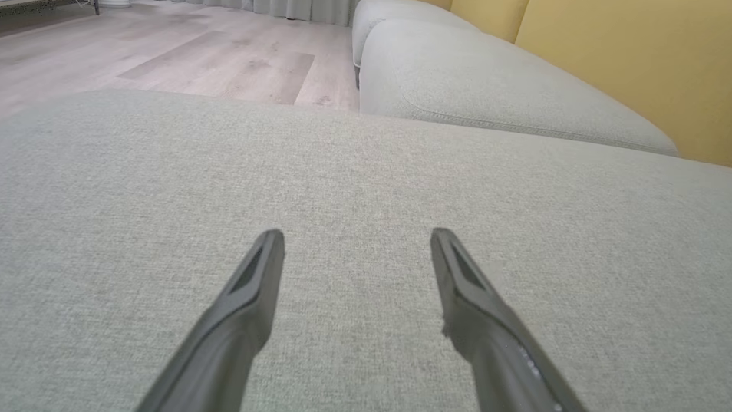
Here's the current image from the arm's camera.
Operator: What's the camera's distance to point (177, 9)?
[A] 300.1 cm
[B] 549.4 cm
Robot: A
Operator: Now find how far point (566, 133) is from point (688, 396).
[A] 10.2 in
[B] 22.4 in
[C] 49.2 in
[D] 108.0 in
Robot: B
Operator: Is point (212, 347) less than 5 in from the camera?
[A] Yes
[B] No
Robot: A
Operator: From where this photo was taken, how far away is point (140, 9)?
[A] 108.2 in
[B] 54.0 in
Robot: A
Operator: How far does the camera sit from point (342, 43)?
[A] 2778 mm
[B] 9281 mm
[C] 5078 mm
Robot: A
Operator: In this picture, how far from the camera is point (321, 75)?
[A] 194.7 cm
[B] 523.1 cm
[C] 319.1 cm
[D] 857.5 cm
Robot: A
